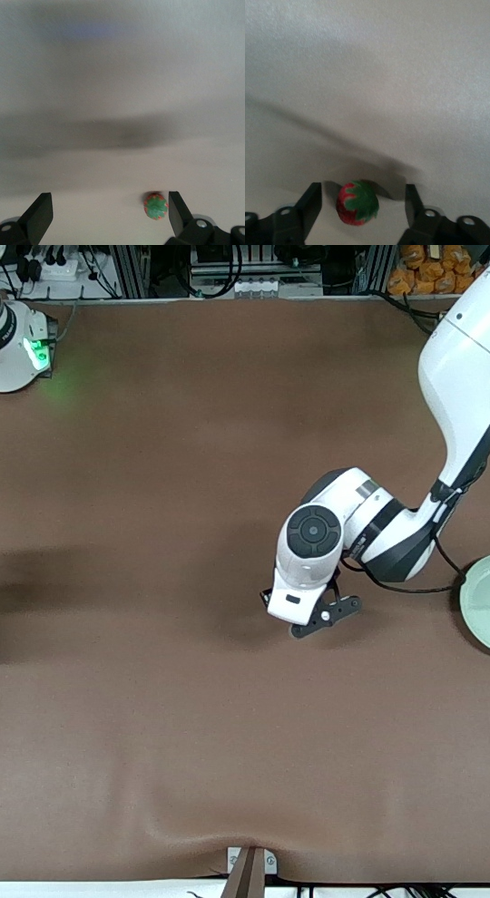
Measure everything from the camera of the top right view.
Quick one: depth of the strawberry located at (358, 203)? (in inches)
About 5 inches
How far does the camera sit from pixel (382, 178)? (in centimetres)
About 15 centimetres
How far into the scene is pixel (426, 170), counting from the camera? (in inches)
About 6 inches
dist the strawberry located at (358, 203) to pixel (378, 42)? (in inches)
About 4 inches
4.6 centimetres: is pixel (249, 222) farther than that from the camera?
Yes
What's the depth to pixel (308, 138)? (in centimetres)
About 15 centimetres
